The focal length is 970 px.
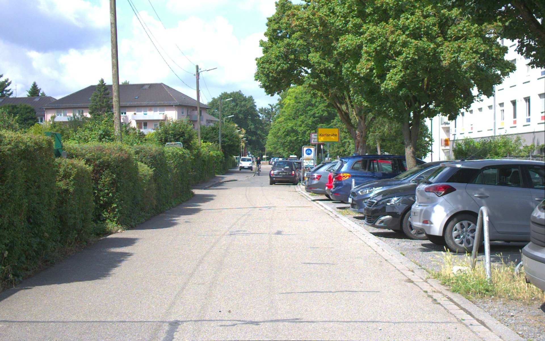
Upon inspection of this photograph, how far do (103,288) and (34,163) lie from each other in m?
1.94

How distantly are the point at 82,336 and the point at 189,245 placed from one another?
28.1 feet

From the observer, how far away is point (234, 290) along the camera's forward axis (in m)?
11.1

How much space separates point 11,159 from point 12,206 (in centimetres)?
52

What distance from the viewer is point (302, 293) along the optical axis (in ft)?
35.7

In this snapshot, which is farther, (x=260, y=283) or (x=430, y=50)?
(x=430, y=50)

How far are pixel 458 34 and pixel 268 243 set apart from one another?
10724 millimetres

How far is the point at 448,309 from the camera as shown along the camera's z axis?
390 inches

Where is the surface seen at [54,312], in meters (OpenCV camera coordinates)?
(-2.10, 1.40, 9.45)

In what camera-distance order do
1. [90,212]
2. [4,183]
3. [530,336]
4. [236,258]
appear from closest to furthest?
[530,336] < [4,183] < [236,258] < [90,212]

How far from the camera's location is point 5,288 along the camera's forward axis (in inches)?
424

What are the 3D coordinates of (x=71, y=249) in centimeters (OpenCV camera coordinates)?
(-309, 127, 1505)

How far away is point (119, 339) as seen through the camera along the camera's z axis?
8.11 meters

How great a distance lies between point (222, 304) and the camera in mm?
10049

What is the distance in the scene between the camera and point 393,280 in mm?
12144

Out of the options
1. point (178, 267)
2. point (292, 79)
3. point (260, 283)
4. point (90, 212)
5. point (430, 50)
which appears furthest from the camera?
point (292, 79)

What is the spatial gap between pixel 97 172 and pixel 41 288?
580 centimetres

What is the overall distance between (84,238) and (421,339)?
933 centimetres

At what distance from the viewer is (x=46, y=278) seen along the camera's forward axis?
1185 centimetres

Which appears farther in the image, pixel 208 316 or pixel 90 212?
pixel 90 212

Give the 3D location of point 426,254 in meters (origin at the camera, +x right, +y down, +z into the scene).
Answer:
(2.47, 1.37, 15.39)

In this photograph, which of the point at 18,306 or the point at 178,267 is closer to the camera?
the point at 18,306

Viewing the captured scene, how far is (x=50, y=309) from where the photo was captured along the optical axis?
957 cm
